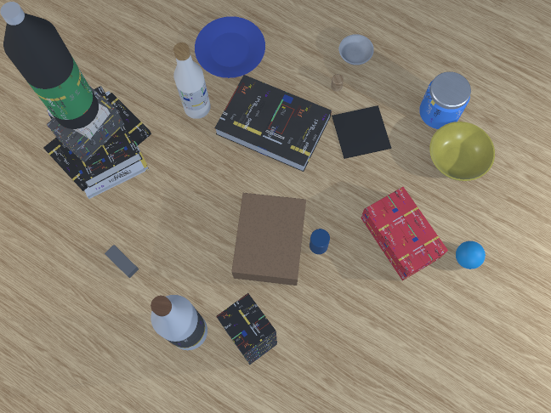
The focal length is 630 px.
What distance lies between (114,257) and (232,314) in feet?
1.147

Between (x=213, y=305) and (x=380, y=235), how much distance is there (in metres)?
0.364

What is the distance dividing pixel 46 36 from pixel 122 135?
14.06 inches

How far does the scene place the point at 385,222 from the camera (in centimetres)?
124.8

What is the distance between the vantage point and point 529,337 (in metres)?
1.233

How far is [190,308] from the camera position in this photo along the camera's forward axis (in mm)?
1065

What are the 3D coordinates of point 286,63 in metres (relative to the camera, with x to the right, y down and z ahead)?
(0.026, -0.328, 1.439)

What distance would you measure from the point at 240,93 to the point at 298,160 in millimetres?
204

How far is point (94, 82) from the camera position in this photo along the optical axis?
1.429m

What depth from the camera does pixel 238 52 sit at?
1.445 meters

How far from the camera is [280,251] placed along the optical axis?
1233 millimetres

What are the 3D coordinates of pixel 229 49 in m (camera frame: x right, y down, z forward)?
(-0.107, -0.362, 1.448)

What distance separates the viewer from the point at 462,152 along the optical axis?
1.357 meters

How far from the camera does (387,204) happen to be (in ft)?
4.133

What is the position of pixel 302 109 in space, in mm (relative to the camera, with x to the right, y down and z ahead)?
(58, -212, 1366)

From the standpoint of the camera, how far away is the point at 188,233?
51.60 inches

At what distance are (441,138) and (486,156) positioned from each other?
10.0cm

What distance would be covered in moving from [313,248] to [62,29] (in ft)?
2.617
